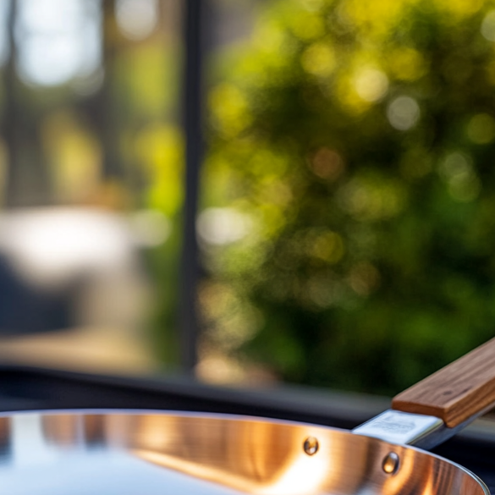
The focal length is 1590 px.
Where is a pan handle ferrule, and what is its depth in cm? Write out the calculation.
Location: (406, 429)
Opposite edges: (356, 427), (457, 431)
Size in the image = sqrt((457 - 356)^2 + (431 - 427)^2) = 101 px
True size: about 4.4 cm
Depth = focal length * true size / size in the image = 1590 * 4.4 / 101 = 69.3 cm
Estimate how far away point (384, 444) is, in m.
0.685
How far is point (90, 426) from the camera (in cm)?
76.4
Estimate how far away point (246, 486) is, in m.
0.738
